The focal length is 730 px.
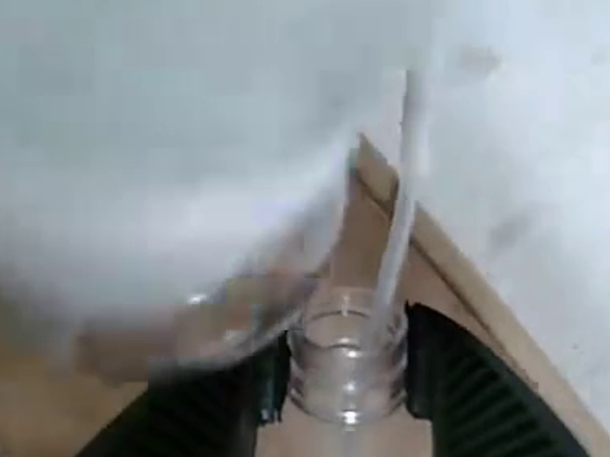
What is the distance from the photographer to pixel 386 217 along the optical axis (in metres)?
0.17

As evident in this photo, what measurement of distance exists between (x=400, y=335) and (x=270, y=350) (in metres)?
0.03

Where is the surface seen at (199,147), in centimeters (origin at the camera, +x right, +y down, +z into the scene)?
(-2.3, -1.7, 16.1)

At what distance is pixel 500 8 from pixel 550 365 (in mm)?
88

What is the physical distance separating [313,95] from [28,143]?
6.1cm

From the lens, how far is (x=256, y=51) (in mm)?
163

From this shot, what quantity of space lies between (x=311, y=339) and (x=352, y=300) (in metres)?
0.01

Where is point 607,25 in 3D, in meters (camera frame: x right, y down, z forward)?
(0.072, -0.048, 0.171)

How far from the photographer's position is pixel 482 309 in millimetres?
176

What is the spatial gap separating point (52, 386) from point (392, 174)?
0.09 m

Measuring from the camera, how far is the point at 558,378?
0.18 metres

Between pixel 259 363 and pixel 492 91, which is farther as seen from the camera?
pixel 492 91

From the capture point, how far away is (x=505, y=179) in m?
0.17

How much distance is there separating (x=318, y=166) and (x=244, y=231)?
22 millimetres

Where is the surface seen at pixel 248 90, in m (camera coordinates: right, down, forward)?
(-0.012, -0.030, 0.162)

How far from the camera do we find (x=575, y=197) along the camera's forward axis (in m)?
0.18

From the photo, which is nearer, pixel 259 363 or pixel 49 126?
pixel 259 363

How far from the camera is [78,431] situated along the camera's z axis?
0.597ft

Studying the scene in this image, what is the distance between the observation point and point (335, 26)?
6.56 inches

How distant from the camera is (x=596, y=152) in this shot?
0.18 meters

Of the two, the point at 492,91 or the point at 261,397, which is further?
the point at 492,91
